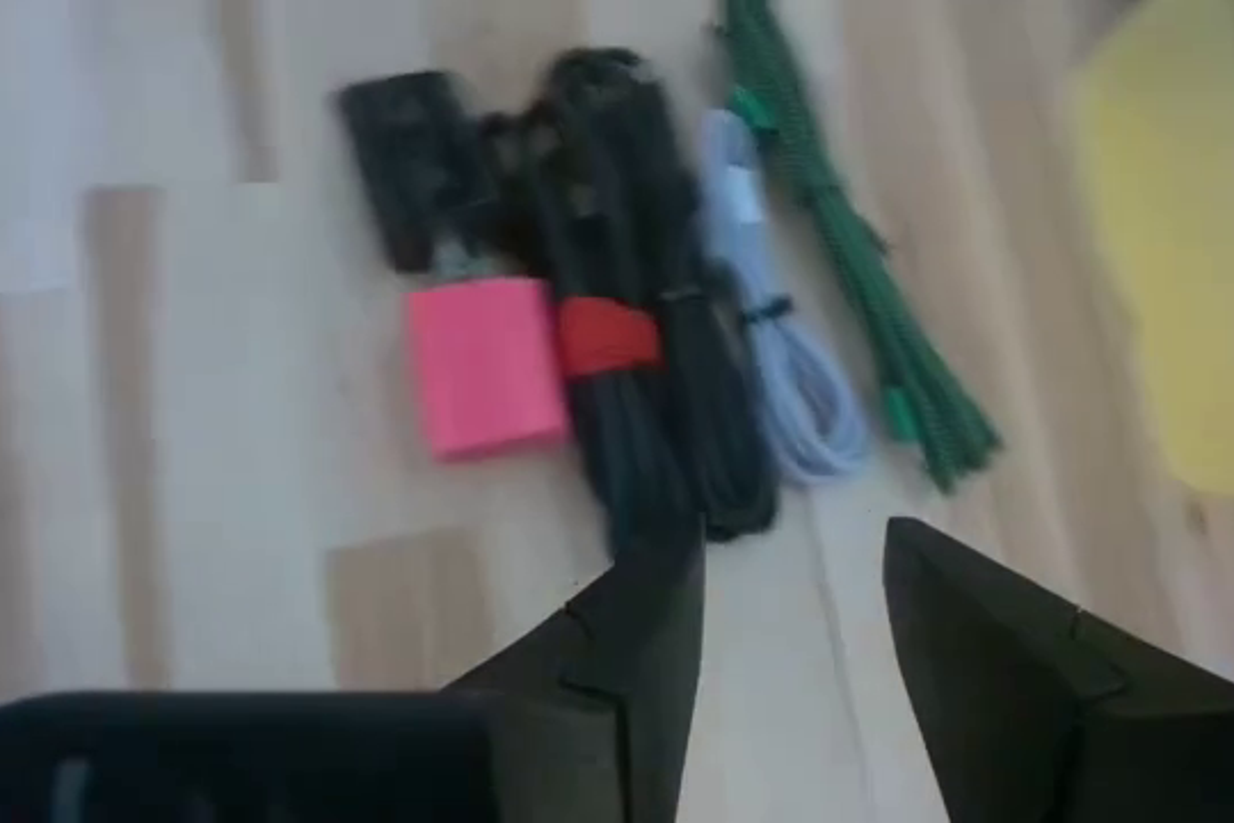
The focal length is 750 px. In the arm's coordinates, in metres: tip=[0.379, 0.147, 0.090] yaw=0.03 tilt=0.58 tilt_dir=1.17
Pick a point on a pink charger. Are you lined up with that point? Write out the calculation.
Pink charger: at (492, 410)
Going straight down, the gripper lands at: (663, 541)
Gap right in the image ~ -0.047 m
Gap up in the image ~ 0.029 m
Image right, in the arm's axes = (cos(yaw), sin(yaw)) = (cos(0.03), sin(0.03)) = (1.000, 0.030)
Image up, in the arm's axes = (-sin(yaw), cos(yaw)) = (-0.030, 1.000)
Move = gap right * image right + gap up * image up = -0.047 * (1.000, 0.030) + 0.029 * (-0.030, 1.000) = (-0.048, 0.028) m
New position = tip + move = (0.379, 0.147) + (-0.048, 0.028) = (0.331, 0.175) m
Length of the move = sqrt((-0.048)**2 + 0.028**2) = 0.056 m
Lined up (within 0.02 m)? 0.056 >= 0.02, so no
